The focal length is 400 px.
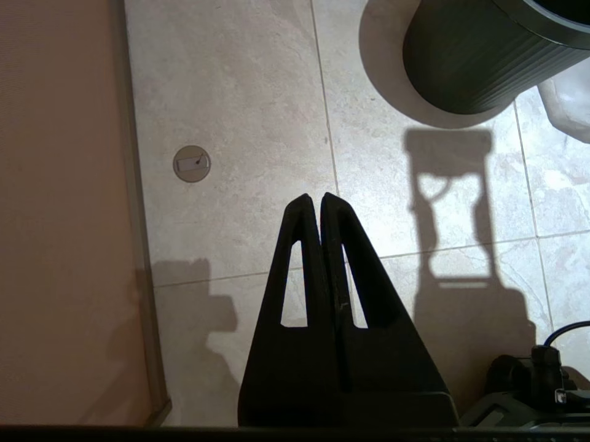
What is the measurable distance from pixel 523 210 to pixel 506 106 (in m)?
0.171

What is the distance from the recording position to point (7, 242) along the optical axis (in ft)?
1.008

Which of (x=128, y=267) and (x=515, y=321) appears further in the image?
(x=515, y=321)

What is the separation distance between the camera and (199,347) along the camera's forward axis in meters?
0.607

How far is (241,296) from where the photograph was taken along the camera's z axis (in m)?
0.617

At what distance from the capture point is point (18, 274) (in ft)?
1.038

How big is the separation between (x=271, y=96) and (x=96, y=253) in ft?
1.181

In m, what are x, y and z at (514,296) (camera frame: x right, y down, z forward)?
(0.344, 0.119, 0.635)

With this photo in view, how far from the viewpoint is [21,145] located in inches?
13.40

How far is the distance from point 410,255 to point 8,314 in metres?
0.523

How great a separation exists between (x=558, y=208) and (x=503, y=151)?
12.5 cm

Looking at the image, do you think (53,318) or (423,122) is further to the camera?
(423,122)

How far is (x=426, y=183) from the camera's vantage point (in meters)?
0.645

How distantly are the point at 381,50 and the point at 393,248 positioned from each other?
0.324 metres

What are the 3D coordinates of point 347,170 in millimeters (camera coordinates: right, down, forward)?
(82, -80, 641)

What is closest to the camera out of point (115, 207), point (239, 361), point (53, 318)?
point (53, 318)

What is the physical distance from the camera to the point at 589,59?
2.212 feet

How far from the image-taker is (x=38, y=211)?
0.354m

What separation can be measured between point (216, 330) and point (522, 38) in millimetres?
537

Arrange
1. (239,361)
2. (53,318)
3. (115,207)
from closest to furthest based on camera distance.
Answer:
(53,318)
(115,207)
(239,361)

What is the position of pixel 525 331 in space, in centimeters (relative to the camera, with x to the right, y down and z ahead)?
(35.8, 17.4, 63.1)

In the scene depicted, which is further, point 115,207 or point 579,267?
point 579,267

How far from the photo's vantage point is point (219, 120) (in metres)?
0.638
